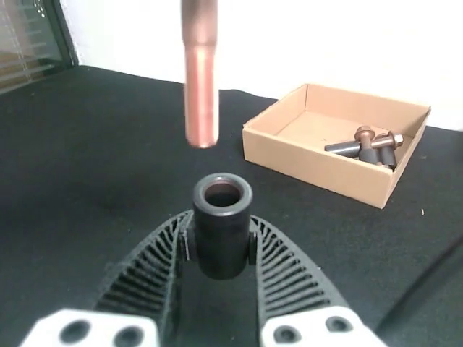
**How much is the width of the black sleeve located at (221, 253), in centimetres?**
I'd estimate 2.4 centimetres.

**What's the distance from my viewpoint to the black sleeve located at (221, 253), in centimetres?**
The depth is 11.4 centimetres.

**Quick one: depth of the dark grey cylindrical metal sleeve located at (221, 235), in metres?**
0.107 metres from the camera.

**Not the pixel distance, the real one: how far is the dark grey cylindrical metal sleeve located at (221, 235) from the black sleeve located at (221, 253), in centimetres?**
Estimated: 1.0 centimetres.

